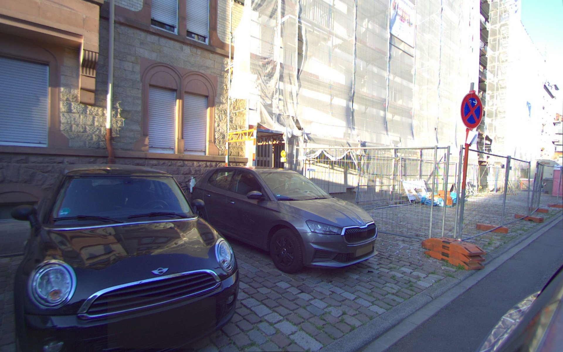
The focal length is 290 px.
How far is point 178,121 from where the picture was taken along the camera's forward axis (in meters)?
8.56

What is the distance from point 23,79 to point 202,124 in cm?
429

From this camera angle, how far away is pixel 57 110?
671 centimetres

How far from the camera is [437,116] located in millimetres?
16463

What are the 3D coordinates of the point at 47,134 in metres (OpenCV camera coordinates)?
(-5.29, -0.85, 6.70)

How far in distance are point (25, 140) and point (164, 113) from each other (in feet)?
10.5

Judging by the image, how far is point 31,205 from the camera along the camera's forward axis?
109 inches

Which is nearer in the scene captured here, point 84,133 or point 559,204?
point 84,133

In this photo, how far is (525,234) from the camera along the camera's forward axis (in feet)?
24.1

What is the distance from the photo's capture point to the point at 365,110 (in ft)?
45.5

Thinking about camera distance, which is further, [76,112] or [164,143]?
[164,143]

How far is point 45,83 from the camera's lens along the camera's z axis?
21.9 feet

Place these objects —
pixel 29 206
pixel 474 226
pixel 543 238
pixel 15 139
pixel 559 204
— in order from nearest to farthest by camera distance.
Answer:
pixel 29 206 → pixel 15 139 → pixel 543 238 → pixel 474 226 → pixel 559 204

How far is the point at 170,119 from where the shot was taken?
858cm

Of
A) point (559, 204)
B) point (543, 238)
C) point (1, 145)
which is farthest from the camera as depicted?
point (559, 204)

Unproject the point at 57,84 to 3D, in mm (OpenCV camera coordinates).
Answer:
(-5074, -1958, 6710)

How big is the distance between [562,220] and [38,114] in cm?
1584

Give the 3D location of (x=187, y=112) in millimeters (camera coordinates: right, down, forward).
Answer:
(-2742, -1760, 8884)

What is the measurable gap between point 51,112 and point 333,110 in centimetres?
816

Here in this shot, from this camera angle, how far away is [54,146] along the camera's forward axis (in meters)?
6.67

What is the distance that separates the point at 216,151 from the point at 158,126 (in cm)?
187

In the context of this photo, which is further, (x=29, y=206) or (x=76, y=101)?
(x=76, y=101)

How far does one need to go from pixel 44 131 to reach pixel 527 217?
579 inches
